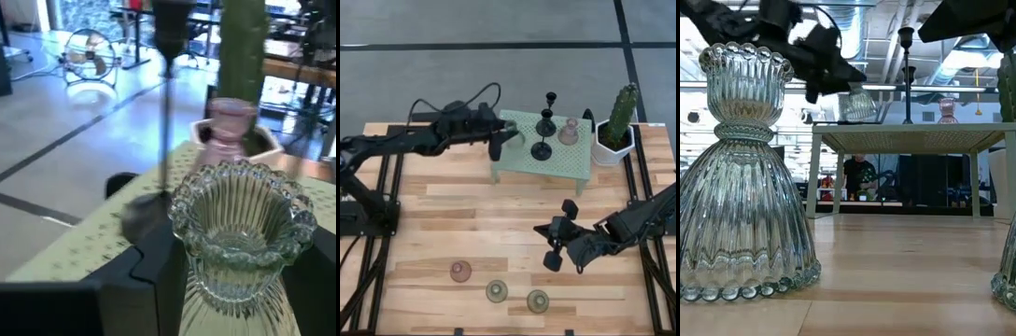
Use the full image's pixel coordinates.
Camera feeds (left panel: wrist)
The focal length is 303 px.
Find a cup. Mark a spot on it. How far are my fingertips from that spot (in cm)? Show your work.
Where the fingertips would meet: pixel (234, 224), depth: about 11.0 cm
Cup: pixel (227, 279), depth: about 8.6 cm
Ahead = object depth - fingertip depth = 8.6 - 11.0 = -2.4 cm
Right of the fingertips: about -0.4 cm
Down from the fingertips: about 1.2 cm
Total distance = sqrt(ahead^2 + right^2 + down^2) = sqrt((-2.4)^2 + (-0.4)^2 + 1.2^2) = 2.7 cm
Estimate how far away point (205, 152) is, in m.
0.287
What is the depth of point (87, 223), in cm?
25.4
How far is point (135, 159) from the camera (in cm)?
213.9
